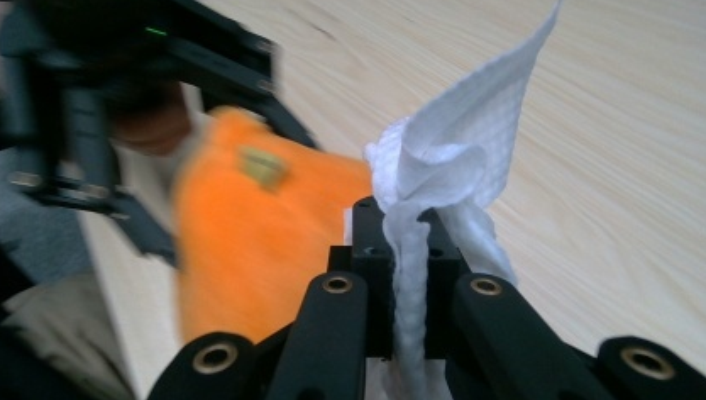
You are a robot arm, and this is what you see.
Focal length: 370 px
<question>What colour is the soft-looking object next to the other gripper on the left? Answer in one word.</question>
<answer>Orange</answer>
<question>Give me the direct distance from the crumpled white wipe located at column 456, row 170 to the spot at column 562, row 275. In meters, please. Roughly is fine.</question>
<answer>Approx. 0.15 m</answer>
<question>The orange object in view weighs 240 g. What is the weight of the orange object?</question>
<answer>240 g</answer>
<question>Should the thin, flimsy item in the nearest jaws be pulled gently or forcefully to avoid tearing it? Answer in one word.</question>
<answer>Gently</answer>
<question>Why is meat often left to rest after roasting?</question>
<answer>So it keeps its juices</answer>
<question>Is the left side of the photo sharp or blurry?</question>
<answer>The left side is blurry, including the orange object and the other gripper.</answer>
